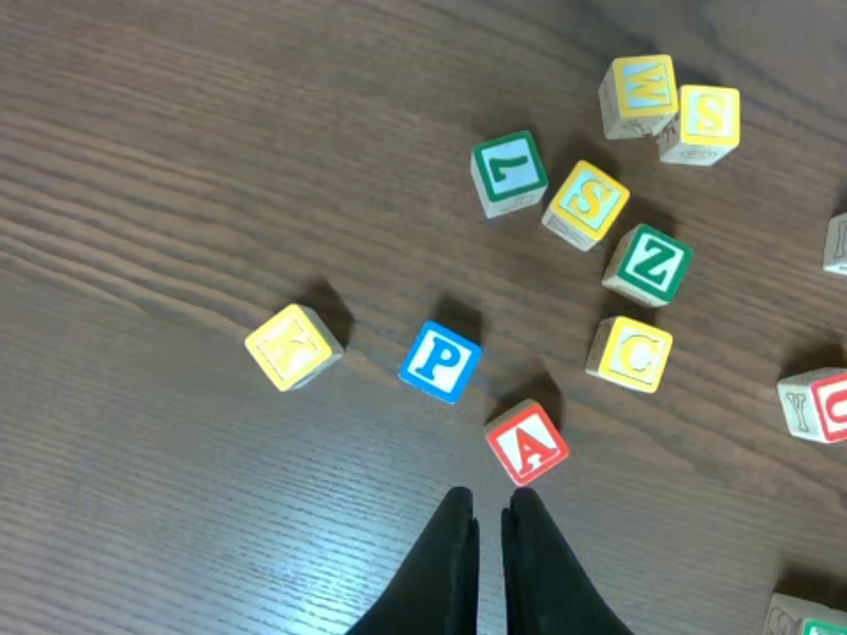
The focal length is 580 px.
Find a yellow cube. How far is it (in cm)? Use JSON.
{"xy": [295, 350], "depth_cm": 26.5}
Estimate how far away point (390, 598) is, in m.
0.061
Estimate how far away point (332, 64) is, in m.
0.307
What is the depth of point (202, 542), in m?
0.286
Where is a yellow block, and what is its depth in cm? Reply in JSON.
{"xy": [636, 351], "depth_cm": 27.3}
